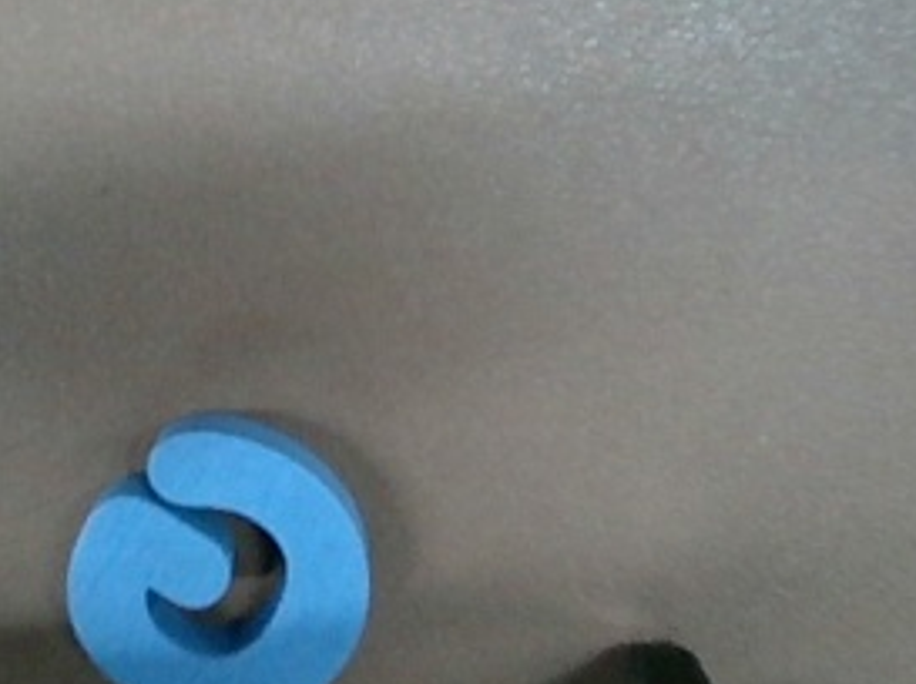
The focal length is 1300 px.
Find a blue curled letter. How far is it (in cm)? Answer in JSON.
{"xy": [152, 548], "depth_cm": 13.8}
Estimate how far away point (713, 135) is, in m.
0.141
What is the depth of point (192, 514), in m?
0.140
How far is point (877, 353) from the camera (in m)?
0.142
